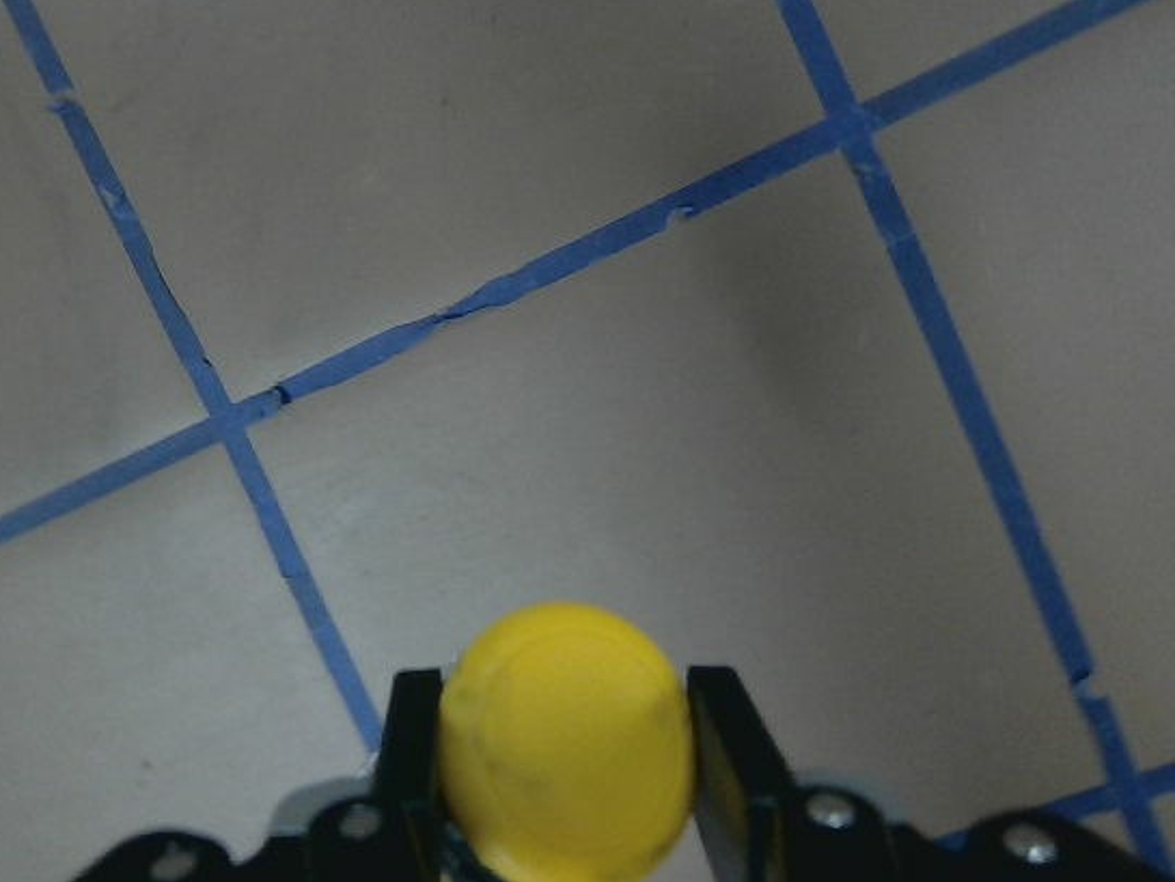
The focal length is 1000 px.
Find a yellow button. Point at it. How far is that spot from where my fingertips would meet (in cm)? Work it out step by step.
Where the fingertips would meet: at (564, 732), depth ≈ 16.0 cm
Yellow button: at (568, 766), depth ≈ 13.8 cm
Ahead = object depth - fingertip depth = 13.8 - 16.0 = -2.2 cm
Right of the fingertips ≈ -0.1 cm
Down from the fingertips ≈ -0.3 cm
Distance = √(ahead² + right² + down²) = √((-2.2)² + (-0.1)² + (-0.3)²) = 2.2 cm
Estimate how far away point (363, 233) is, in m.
0.353
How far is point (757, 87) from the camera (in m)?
0.325
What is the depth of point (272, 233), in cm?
35.8
